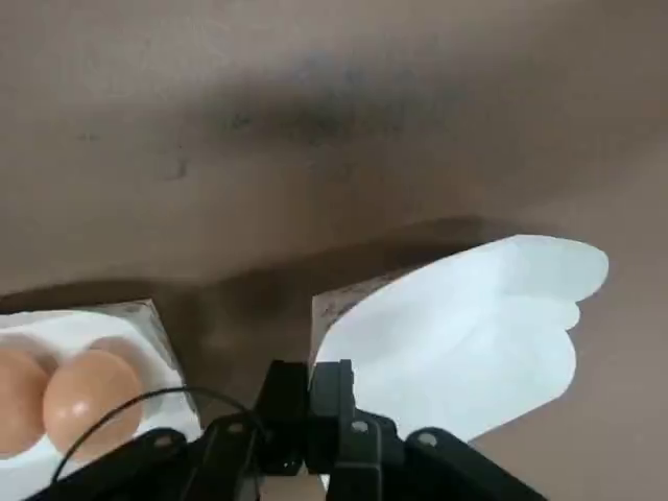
Prompt: Using depth, how far is the spot at (x=227, y=350) from the spot at (x=54, y=454)?
A. 6 centimeters B. 22 centimeters C. 41 centimeters D. 11 centimeters
Response: D.

Prompt: What's the distance to the spot at (x=413, y=223) from the camera position?
A. 35 centimeters B. 21 centimeters
Response: B.

Prompt: depth of the spot at (x=227, y=350)
A. 10 centimeters B. 22 centimeters
Response: B.

Prompt: Along the viewing direction, how far away is the spot at (x=558, y=125)?
A. 11 centimeters B. 6 centimeters C. 20 centimeters
Response: C.

